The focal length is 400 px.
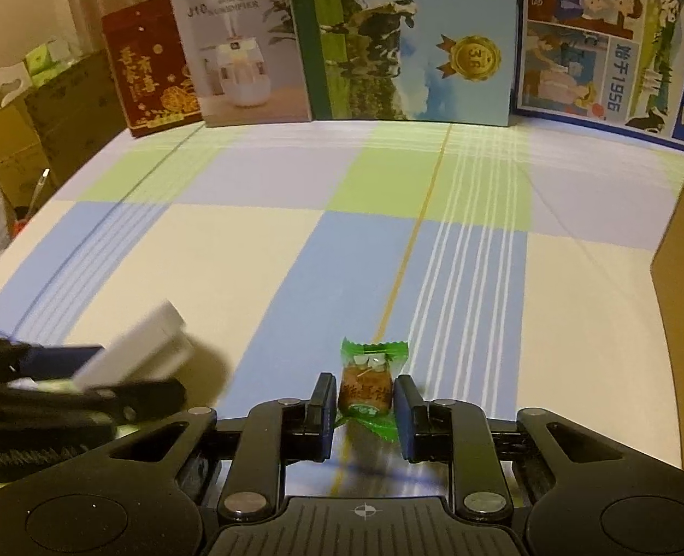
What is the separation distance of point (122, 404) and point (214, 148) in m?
0.33

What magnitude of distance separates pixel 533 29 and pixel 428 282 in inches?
11.38

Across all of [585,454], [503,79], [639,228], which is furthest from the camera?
[503,79]

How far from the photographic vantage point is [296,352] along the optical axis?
0.727ft

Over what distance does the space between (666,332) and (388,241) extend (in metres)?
0.19

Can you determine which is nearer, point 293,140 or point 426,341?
point 426,341

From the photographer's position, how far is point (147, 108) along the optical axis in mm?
441

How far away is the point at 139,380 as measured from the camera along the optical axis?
0.545 ft

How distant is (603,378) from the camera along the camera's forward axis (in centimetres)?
18.0

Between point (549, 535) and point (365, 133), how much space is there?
1.256 ft

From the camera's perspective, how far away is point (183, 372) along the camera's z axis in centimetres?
22.1

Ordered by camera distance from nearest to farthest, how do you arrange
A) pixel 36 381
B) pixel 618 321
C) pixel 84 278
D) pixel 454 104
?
pixel 36 381 → pixel 618 321 → pixel 84 278 → pixel 454 104

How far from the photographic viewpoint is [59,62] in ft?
3.05

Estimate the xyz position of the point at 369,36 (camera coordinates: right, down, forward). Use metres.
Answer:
(0.023, -0.225, 0.333)

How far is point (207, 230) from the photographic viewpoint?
309 mm

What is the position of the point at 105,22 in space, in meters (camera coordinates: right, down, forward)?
(-0.285, -0.302, 0.354)

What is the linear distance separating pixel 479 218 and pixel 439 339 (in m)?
0.11

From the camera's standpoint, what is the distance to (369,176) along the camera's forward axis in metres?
0.33

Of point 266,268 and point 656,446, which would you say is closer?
point 656,446

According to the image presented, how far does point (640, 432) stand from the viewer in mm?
155

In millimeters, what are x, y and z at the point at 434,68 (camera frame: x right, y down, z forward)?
(84, -198, 343)

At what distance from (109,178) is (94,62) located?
3.002 ft

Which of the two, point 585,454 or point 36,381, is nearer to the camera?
point 585,454
